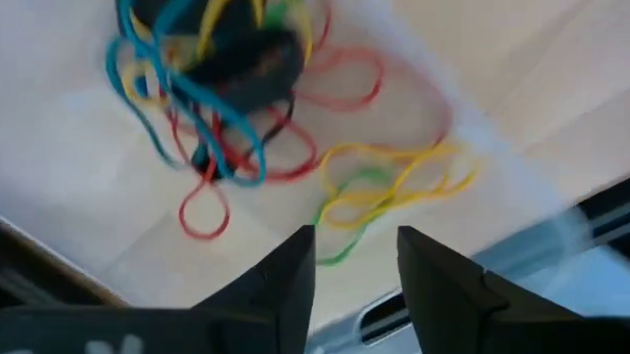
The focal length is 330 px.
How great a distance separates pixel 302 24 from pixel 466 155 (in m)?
0.103

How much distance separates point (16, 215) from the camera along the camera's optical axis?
0.718ft

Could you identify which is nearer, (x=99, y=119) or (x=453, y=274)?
(x=453, y=274)

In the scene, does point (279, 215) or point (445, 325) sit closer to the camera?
point (445, 325)

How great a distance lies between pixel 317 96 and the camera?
16.3cm

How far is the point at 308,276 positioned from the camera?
0.084 m

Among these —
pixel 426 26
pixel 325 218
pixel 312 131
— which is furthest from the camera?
pixel 325 218

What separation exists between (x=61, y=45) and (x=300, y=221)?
15.3cm

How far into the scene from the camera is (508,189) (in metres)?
0.176

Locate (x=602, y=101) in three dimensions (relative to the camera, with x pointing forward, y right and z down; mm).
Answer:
(152, 133, -35)

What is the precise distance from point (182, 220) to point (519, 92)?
0.198 metres

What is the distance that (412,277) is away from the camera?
0.089 meters

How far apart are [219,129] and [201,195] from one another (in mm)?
65

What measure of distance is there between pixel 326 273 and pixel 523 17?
17.1 centimetres

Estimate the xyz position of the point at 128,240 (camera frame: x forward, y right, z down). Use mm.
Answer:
(219, -125, 43)

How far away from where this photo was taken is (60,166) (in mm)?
197

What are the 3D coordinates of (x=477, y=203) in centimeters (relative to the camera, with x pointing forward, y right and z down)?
(18.2, 9.0, 1.4)

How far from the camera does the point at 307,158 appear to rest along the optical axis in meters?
0.178

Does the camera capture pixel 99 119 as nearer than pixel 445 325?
No

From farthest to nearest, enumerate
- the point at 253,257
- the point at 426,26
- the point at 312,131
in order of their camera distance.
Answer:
1. the point at 253,257
2. the point at 312,131
3. the point at 426,26

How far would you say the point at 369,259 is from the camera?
20.6cm

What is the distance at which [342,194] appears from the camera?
0.608 feet

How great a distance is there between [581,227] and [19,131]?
0.323 meters
